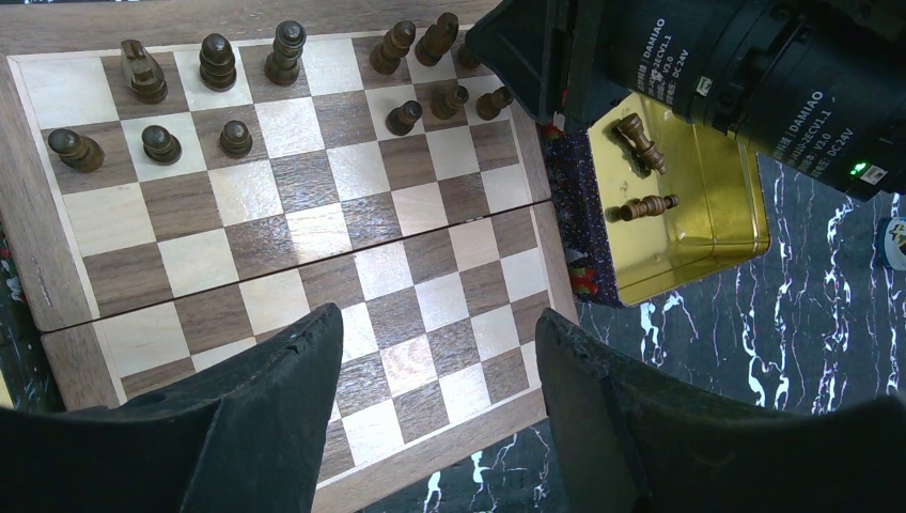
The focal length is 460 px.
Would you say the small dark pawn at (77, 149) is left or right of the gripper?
left
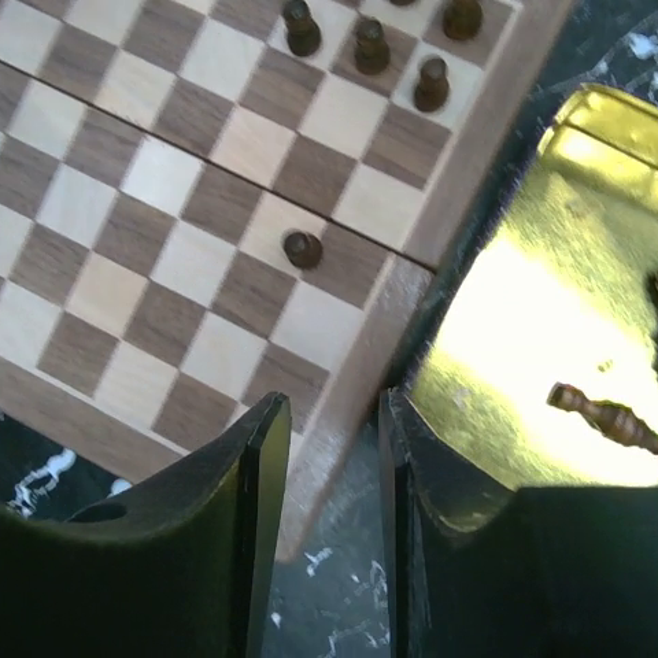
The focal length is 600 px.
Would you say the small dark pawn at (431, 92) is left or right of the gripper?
right
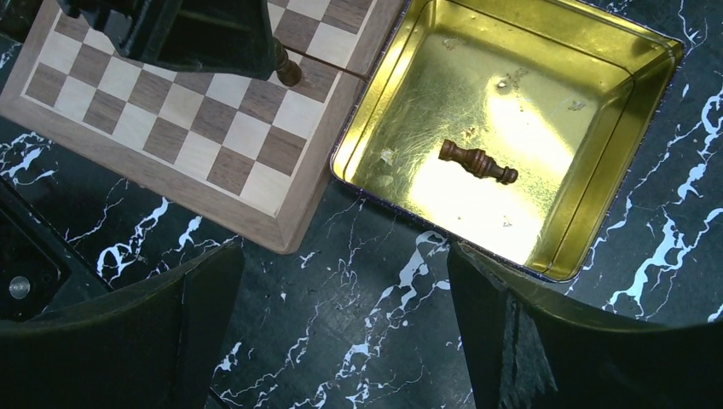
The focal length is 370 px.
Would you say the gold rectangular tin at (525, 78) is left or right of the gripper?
right
